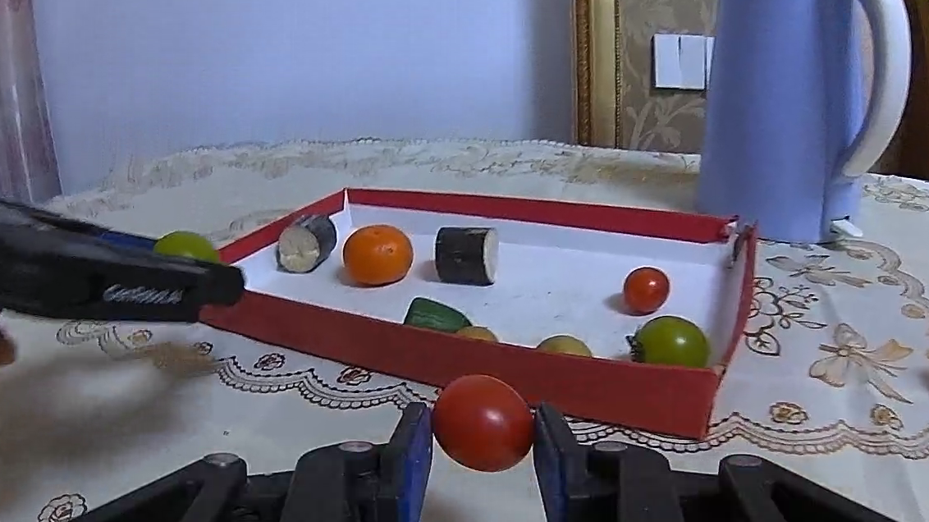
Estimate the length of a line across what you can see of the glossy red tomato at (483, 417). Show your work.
Physical span: about 2.2 cm
Endpoints: (483, 375), (483, 472)
Span in pixels = 472 - 375 = 97 px
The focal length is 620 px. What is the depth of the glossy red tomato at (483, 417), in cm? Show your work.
Distance = focal length * physical span / span in pixels = 620 * 2.2 / 97 = 14.1 cm
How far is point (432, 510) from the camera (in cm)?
21.6
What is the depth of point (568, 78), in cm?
106.1
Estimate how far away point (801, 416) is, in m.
0.248
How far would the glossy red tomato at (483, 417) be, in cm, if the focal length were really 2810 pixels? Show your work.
Distance = focal length * physical span / span in pixels = 2810 * 2.2 / 97 = 63.7 cm
